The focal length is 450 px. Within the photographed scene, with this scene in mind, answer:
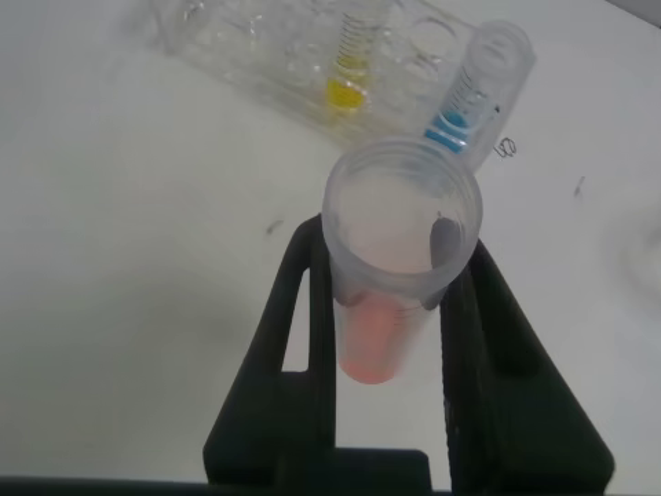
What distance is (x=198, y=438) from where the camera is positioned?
0.261 metres

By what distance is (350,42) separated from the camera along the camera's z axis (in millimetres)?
244

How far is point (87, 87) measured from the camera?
0.323 m

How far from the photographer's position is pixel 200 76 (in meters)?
0.332

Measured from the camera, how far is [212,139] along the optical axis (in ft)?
1.044

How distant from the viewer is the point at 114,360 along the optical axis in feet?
0.886

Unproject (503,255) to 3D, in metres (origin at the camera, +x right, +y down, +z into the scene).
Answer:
(0.122, 0.005, 0.311)

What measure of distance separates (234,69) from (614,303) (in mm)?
323

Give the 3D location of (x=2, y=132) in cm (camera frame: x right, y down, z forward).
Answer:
(-22.1, -7.7, 30.7)

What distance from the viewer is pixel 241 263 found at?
294 mm

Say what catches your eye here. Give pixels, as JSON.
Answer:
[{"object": "red tube", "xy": [394, 269]}]

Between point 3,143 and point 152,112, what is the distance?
0.098m

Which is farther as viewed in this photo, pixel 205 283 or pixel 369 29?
pixel 205 283

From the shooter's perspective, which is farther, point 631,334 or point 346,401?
point 631,334

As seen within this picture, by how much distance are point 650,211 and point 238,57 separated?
334mm

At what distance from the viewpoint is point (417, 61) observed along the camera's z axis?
343 millimetres

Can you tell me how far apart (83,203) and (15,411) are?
5.11 inches

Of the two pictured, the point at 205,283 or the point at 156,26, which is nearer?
the point at 205,283
